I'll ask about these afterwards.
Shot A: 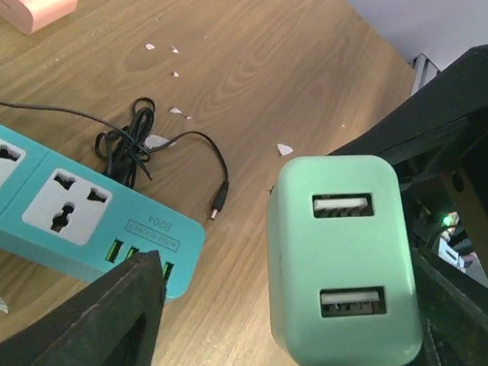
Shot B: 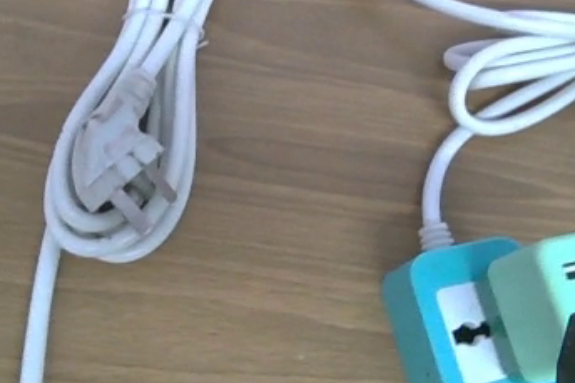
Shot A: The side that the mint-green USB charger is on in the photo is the right.
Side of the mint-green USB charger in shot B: right.
